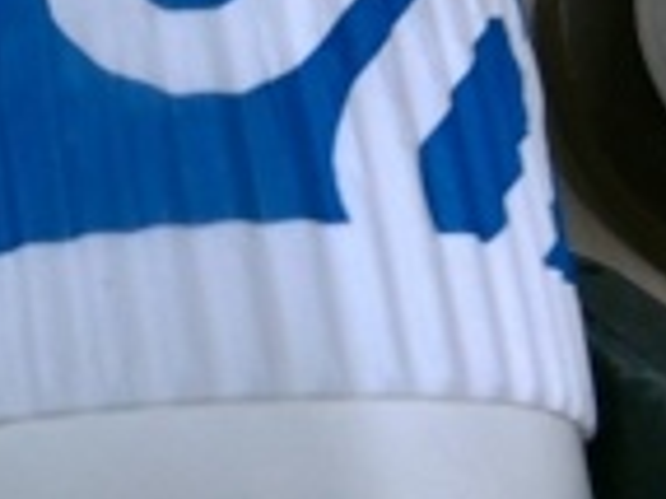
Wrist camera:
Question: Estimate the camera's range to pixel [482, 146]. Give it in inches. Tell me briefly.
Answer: Somewhere near 2.7 inches.

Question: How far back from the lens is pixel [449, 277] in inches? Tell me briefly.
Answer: Roughly 2.6 inches.

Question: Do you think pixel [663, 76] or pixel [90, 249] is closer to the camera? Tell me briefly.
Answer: Pixel [90, 249], by the look of it.

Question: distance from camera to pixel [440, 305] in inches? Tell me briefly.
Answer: Roughly 2.6 inches from the viewpoint.

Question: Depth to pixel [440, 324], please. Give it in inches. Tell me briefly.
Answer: 2.5 inches, roughly.

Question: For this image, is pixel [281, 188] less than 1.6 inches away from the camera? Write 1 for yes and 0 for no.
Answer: 0

